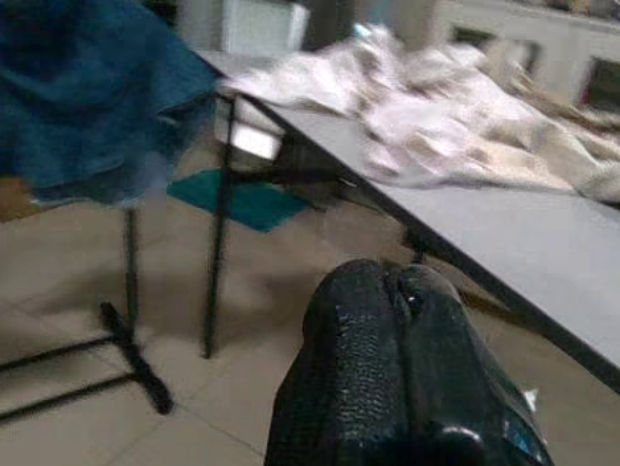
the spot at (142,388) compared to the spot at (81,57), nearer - the spot at (81,57)
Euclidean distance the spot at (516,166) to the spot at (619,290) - 0.259 m
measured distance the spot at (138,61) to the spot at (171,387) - 0.650 m
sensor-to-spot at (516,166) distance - 0.638 m
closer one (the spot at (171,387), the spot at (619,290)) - the spot at (619,290)
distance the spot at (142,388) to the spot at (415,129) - 0.824 m
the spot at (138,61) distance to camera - 0.876 m
